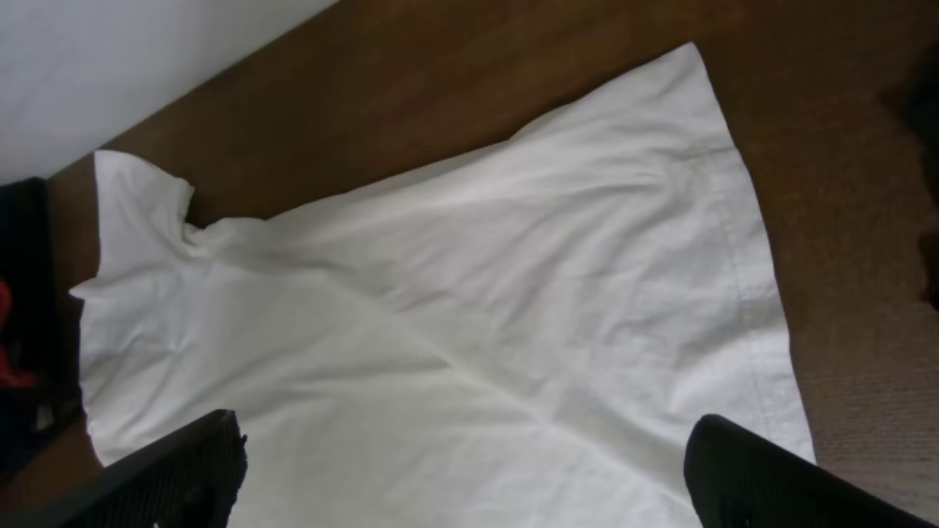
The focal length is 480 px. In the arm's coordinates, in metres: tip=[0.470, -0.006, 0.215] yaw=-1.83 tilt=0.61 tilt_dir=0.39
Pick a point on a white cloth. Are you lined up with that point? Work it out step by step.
White cloth: at (471, 335)
Going straight down, the gripper lands at: (604, 332)
Offset right in the image ~ -0.090 m
Offset up in the image ~ -0.005 m
Image right, in the arm's axes = (cos(yaw), sin(yaw)) = (cos(-1.83), sin(-1.83)) = (-0.256, -0.967)
Image up, in the arm's axes = (-sin(yaw), cos(yaw)) = (0.967, -0.256)
Move = offset right * image right + offset up * image up = -0.090 * (-0.256, -0.967) + (-0.005) * (0.967, -0.256) = (0.018, 0.088) m
New position = tip + move = (0.470, -0.006) + (0.018, 0.088) = (0.488, 0.082) m
Distance to move = sqrt(0.018**2 + 0.088**2) = 0.090 m
Lined up (within 0.02 m)? 0.090 >= 0.02, so no
